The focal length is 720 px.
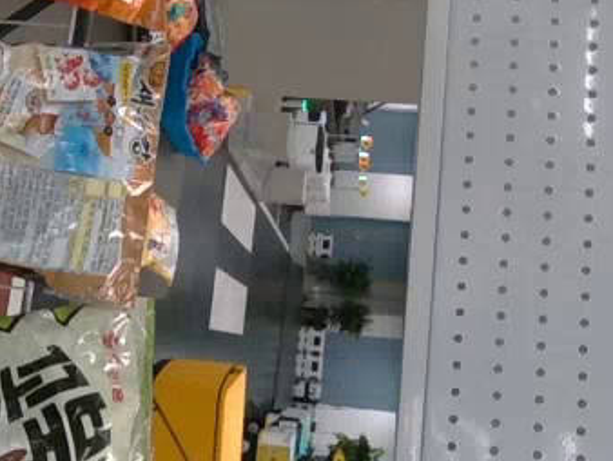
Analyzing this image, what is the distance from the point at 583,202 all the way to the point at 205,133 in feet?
4.44

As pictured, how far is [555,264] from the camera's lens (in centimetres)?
43.9

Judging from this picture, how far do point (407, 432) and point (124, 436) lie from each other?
0.568ft

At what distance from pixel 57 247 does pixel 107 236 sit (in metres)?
0.03

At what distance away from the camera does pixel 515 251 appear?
1.451 feet

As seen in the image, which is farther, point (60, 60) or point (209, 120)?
point (209, 120)

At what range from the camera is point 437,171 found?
457mm

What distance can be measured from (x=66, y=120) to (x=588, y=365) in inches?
13.46

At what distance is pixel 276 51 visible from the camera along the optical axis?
2160 millimetres

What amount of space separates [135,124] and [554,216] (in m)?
0.27

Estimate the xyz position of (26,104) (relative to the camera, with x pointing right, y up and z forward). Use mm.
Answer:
(-165, 74, 412)

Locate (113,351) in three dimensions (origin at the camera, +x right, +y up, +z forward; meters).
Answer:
(-0.122, -0.076, 0.450)

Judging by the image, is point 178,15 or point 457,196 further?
point 178,15

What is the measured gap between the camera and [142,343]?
462 millimetres

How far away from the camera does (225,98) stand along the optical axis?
5.705ft

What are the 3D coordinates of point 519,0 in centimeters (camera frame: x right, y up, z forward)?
(13.9, 15.0, 46.7)

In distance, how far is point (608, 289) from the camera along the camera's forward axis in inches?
17.05

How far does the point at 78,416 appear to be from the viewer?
1.388 feet

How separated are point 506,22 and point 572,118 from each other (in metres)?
0.08

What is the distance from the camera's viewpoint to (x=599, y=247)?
0.44 meters

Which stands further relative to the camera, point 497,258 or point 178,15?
point 178,15
